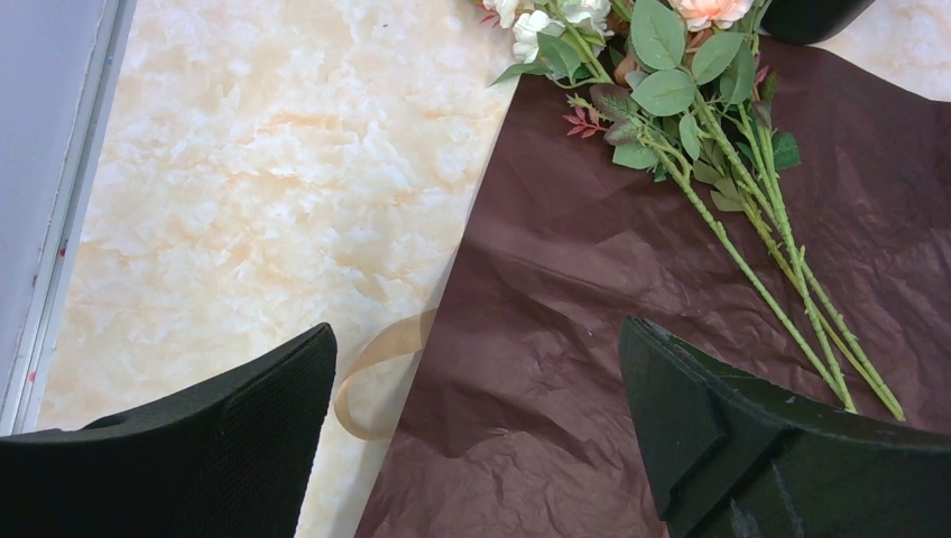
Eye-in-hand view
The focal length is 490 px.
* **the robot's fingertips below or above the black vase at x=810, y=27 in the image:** below
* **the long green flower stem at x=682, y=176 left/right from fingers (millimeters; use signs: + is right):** +150
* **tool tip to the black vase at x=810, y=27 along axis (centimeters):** 33.0
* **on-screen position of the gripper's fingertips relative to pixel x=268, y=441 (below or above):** above
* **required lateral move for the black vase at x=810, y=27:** right
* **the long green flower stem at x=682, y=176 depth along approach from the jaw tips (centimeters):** 20.8
